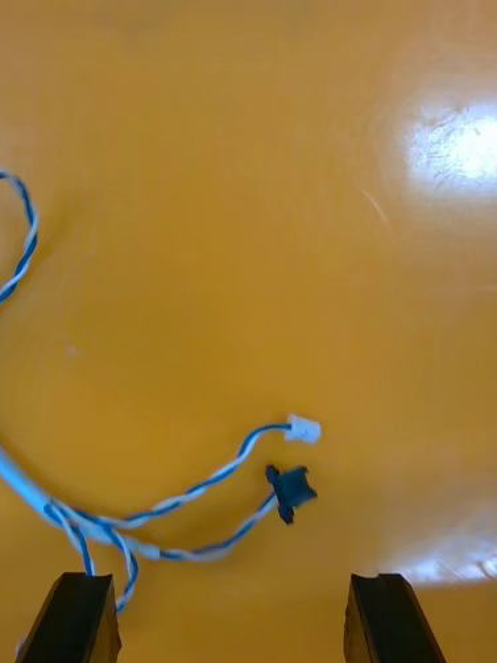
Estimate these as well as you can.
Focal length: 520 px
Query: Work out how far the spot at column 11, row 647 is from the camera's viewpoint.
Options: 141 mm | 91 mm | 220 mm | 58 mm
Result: 141 mm
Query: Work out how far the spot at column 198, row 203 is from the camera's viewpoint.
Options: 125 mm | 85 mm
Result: 125 mm
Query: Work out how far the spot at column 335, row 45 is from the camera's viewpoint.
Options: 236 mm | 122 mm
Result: 122 mm
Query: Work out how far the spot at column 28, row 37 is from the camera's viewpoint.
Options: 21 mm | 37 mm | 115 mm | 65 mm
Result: 115 mm
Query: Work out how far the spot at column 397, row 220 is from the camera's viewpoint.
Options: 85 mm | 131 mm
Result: 131 mm
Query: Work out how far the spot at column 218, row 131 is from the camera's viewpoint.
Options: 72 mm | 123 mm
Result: 123 mm
